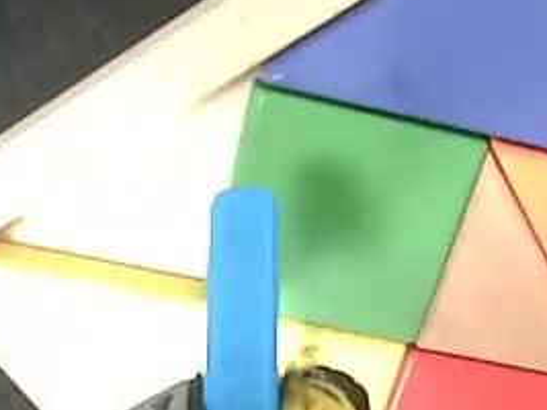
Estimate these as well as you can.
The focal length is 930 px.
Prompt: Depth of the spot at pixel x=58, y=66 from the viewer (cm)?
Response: 13.9 cm.

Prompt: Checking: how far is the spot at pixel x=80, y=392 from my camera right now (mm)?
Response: The camera is 155 mm from the spot at pixel x=80, y=392.

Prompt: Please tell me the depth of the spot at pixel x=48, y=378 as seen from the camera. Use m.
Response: It's roughly 0.153 m from the lens.

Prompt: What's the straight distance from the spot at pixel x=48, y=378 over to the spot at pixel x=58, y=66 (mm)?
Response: They're about 52 mm apart.

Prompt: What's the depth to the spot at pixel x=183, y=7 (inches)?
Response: I'd say 5.4 in.

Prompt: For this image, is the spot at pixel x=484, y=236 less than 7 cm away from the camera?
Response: No

